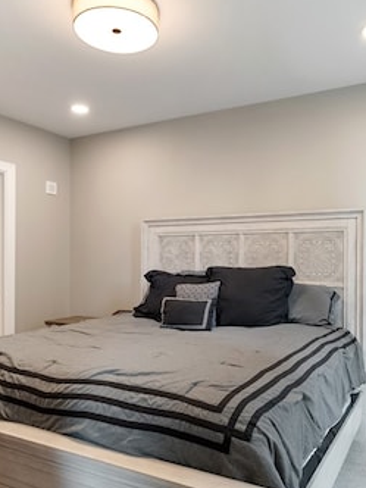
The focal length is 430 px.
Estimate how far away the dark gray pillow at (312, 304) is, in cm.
290.8
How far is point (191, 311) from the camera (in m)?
2.742
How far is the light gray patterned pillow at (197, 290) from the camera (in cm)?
297.6
